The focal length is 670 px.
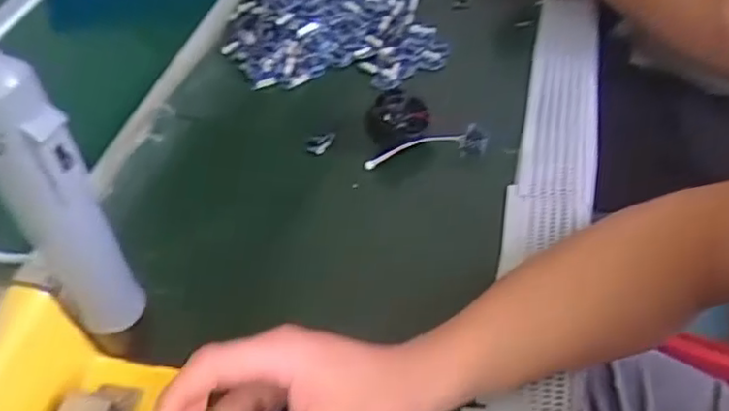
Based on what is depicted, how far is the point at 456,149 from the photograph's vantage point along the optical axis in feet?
1.90

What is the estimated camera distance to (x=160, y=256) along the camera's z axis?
1.812 feet

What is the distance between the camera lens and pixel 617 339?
1.284 feet

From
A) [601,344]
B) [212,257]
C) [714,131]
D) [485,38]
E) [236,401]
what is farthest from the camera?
[714,131]

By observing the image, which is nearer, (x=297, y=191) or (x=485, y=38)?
(x=297, y=191)

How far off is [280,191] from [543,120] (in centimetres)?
23.7

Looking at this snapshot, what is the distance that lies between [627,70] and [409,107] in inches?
14.66

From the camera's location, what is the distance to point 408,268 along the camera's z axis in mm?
590

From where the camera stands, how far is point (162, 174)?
59.2 centimetres

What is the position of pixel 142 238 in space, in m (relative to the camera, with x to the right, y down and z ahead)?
(-0.182, 0.028, 0.550)

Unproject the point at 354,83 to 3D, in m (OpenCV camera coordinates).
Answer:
(-0.010, -0.124, 0.684)

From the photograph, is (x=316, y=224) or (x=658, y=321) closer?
(x=658, y=321)

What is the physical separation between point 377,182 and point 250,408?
0.27 m

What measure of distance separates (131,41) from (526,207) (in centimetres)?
91.9

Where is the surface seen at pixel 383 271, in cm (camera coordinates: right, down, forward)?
(1.7, 5.8, 58.8)

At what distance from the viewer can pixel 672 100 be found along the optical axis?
2.766 feet

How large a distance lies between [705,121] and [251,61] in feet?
1.86

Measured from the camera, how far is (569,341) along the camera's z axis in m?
0.38

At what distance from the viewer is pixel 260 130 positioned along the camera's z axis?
637 mm

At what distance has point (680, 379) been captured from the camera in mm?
565

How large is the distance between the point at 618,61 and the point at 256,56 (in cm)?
44.0

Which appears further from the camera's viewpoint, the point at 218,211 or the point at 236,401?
the point at 218,211

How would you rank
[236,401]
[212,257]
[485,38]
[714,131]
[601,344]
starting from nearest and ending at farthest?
[236,401] → [601,344] → [212,257] → [485,38] → [714,131]
